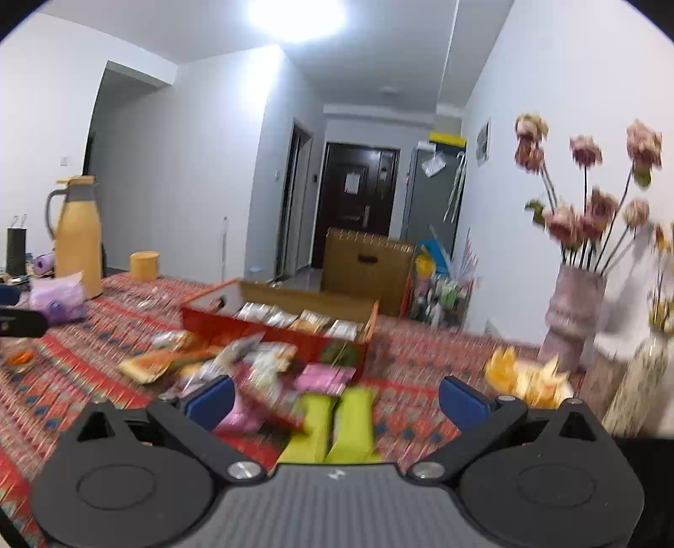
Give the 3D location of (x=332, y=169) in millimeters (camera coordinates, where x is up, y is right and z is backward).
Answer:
(2158, -103, -4689)

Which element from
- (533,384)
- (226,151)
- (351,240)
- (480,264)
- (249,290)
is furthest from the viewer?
(226,151)

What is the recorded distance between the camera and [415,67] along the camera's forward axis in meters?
2.559

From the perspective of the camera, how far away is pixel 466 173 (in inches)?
106.65

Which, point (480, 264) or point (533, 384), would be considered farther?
point (480, 264)

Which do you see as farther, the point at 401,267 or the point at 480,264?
the point at 480,264

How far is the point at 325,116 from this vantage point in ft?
14.307

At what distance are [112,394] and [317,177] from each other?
4802 mm

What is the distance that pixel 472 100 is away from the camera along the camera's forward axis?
96.21 inches

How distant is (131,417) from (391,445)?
32.3cm

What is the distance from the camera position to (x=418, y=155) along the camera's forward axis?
2838mm

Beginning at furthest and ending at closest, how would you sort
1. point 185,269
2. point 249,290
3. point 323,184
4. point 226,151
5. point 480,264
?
point 323,184
point 185,269
point 226,151
point 480,264
point 249,290

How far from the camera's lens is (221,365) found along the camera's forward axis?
0.379 meters

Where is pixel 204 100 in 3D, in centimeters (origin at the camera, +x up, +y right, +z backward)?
(217.9, -142.4, -260.2)

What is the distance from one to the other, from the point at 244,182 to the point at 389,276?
210.4 centimetres

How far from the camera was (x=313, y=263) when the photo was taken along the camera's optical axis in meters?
5.140

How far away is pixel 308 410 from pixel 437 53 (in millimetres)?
3218

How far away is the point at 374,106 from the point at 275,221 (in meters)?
2.425

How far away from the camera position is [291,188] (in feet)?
12.666

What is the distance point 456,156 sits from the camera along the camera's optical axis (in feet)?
9.075

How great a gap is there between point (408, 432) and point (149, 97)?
4.313 metres

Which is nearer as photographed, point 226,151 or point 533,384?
point 533,384

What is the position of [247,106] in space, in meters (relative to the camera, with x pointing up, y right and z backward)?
(1.957, -0.900, -2.560)
